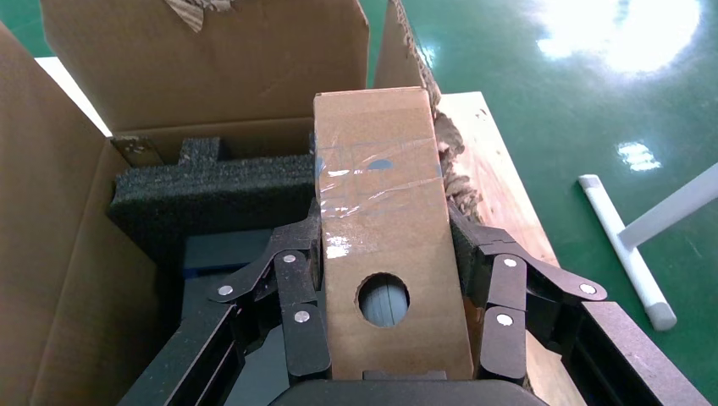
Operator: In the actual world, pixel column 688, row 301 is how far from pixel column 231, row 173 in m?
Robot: 1.56 m
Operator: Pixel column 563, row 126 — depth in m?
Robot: 1.62 m
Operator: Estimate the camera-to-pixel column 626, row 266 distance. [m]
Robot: 1.28 m
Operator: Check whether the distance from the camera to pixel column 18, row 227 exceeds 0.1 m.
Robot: yep
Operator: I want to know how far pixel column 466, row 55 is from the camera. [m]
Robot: 1.78 m
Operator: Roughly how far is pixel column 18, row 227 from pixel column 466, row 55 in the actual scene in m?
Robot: 1.85 m
